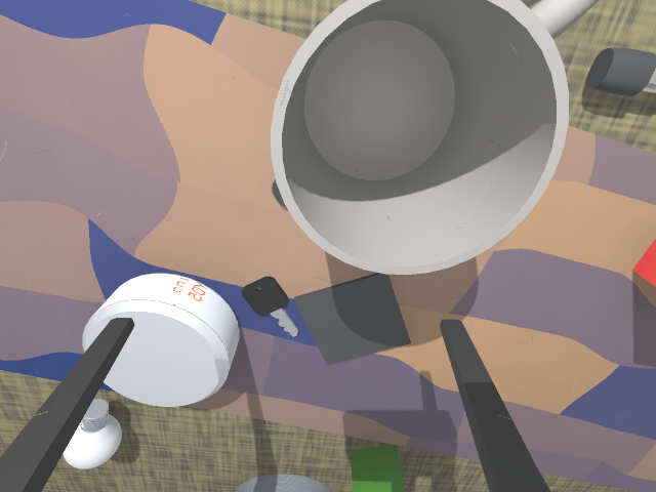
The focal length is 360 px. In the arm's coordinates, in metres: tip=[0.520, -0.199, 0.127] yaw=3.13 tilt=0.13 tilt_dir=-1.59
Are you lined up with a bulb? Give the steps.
Bulb: at (93, 438)
Where the gripper would land: (304, 214)
Gap right in the image ≈ -0.153 m
Gap up in the image ≈ -0.163 m
Image right, in the arm's axes = (cos(yaw), sin(yaw)) = (cos(3.13), sin(3.13)) = (-1.000, 0.012)
Image up, in the arm's axes = (-sin(yaw), cos(yaw)) = (-0.012, -1.000)
Move = gap right × image right + gap up × image up = -0.153 × (-1.000, 0.012) + (-0.163) × (-0.012, -1.000) = (0.155, 0.161) m
New position = tip + move = (0.520, -0.199) + (0.155, 0.161) = (0.675, -0.038) m
Length of the move = √(0.155² + 0.161²) = 0.223 m
Lined up (within 0.02 m)? 0.223 ≥ 0.02, so no
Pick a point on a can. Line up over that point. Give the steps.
Can: at (168, 339)
Where the gripper would land: (304, 214)
Gap right in the image ≈ -0.075 m
Gap up in the image ≈ -0.062 m
Image right, in the arm's axes = (cos(yaw), sin(yaw)) = (cos(3.13), sin(3.13)) = (-1.000, 0.012)
Image up, in the arm's axes = (-sin(yaw), cos(yaw)) = (-0.012, -1.000)
Move = gap right × image right + gap up × image up = -0.075 × (-1.000, 0.012) + (-0.062) × (-0.012, -1.000) = (0.076, 0.061) m
New position = tip + move = (0.520, -0.199) + (0.076, 0.061) = (0.596, -0.138) m
Length of the move = √(0.076² + 0.061²) = 0.097 m
Lined up before moving (within 0.02 m)? 0.097 ≥ 0.02, so no
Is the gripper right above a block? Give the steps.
Block: at (376, 469)
Where the gripper would land: (304, 214)
Gap right in the image ≈ 0.053 m
Gap up in the image ≈ -0.217 m
Image right, in the arm's axes = (cos(yaw), sin(yaw)) = (cos(3.13), sin(3.13)) = (-1.000, 0.012)
Image up, in the arm's axes = (-sin(yaw), cos(yaw)) = (-0.012, -1.000)
Move = gap right × image right + gap up × image up = 0.053 × (-1.000, 0.012) + (-0.217) × (-0.012, -1.000) = (-0.050, 0.218) m
New position = tip + move = (0.520, -0.199) + (-0.050, 0.218) = (0.470, 0.019) m
Length of the move = √((-0.050)² + 0.218²) = 0.224 m
Lined up (within 0.02 m)? 0.224 ≥ 0.02, so no
